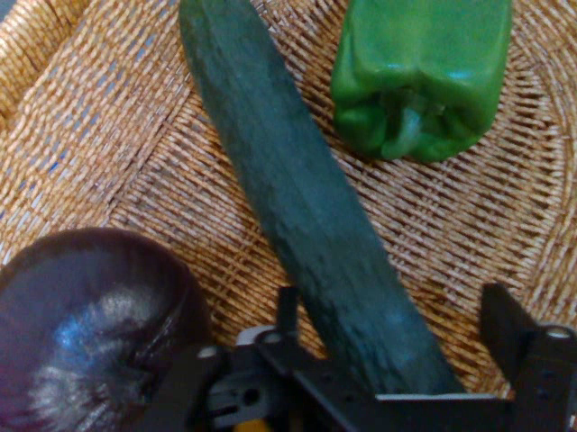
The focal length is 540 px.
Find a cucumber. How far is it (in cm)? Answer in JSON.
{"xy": [290, 189], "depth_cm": 19.5}
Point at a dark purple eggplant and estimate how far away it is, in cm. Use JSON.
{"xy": [89, 324], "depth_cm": 16.9}
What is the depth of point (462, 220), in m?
0.247
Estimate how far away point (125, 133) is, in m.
0.245
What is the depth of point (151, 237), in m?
0.245
